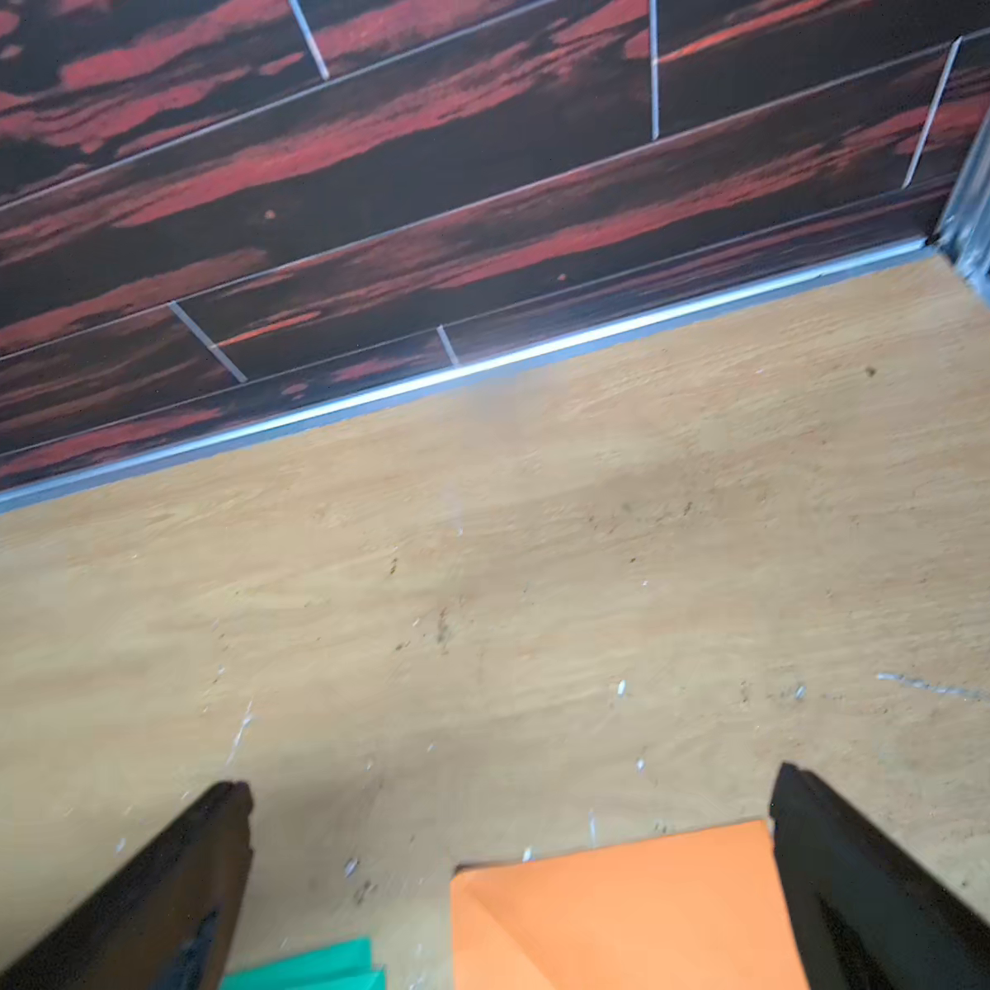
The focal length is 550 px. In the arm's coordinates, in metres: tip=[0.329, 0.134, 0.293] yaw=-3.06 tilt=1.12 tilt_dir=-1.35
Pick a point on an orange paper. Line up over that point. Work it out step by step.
Orange paper: at (622, 907)
Where the gripper would land: (631, 898)
Gap right in the image ≈ -0.005 m
Gap up in the image ≈ -0.005 m
Image right, in the arm's axes = (cos(yaw), sin(yaw)) = (cos(-3.06), sin(-3.06)) = (-0.997, -0.082)
Image up, in the arm's axes = (-sin(yaw), cos(yaw)) = (0.082, -0.997)
Move = gap right × image right + gap up × image up = -0.005 × (-0.997, -0.082) + (-0.005) × (0.082, -0.997) = (0.005, 0.005) m
Target = tip + move = (0.329, 0.134) + (0.005, 0.005) = (0.334, 0.139) m
Distance to move = √(0.005² + 0.005²) = 0.007 m
Lined up before moving (within 0.02 m)? 0.007 < 0.02, so yes
